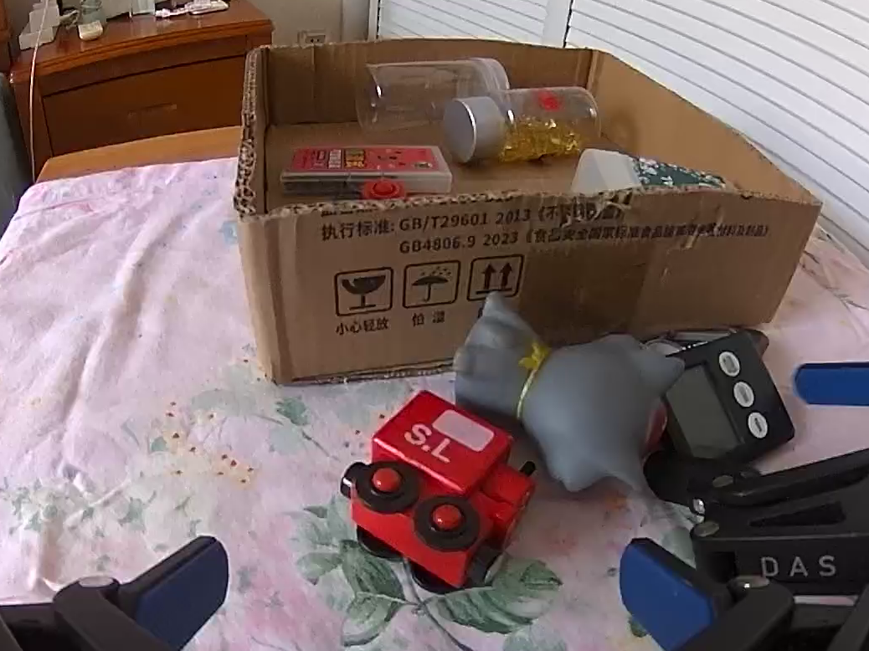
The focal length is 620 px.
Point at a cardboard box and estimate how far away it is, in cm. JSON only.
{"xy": [354, 285], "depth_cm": 20.9}
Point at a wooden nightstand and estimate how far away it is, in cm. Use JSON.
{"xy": [154, 78], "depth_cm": 90.2}
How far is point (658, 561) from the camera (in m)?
0.119
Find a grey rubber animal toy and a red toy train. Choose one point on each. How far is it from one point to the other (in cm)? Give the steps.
Grey rubber animal toy: pixel (591, 402), depth ≈ 19.3 cm
Red toy train: pixel (438, 497), depth ≈ 17.5 cm
Gap across the image ≈ 5.6 cm
Depth gap = 19.3 − 17.5 = 1.8 cm
Straight-line distance = √(gap across the image² + depth gap²) = √(5.6² + 1.8²) = 5.9 cm
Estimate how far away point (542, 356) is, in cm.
20.6
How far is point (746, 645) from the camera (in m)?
0.072
